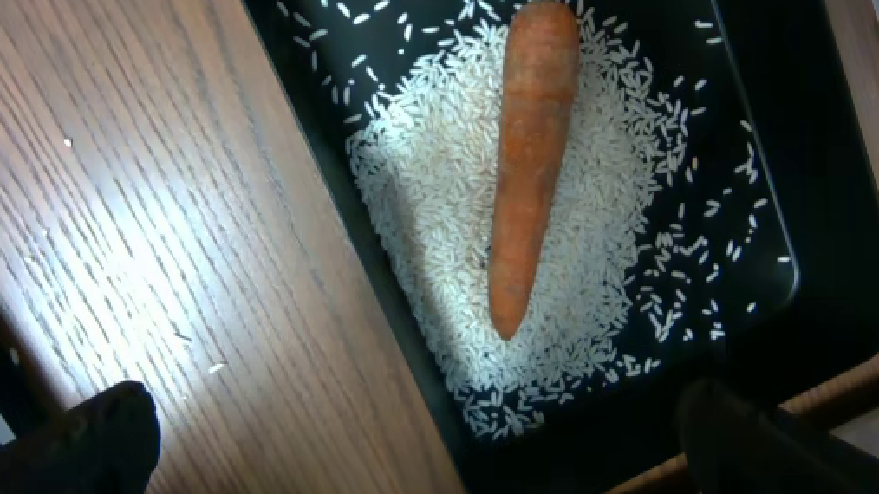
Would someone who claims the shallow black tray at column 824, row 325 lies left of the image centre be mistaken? Yes
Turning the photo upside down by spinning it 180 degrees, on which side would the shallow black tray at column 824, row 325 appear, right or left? Left
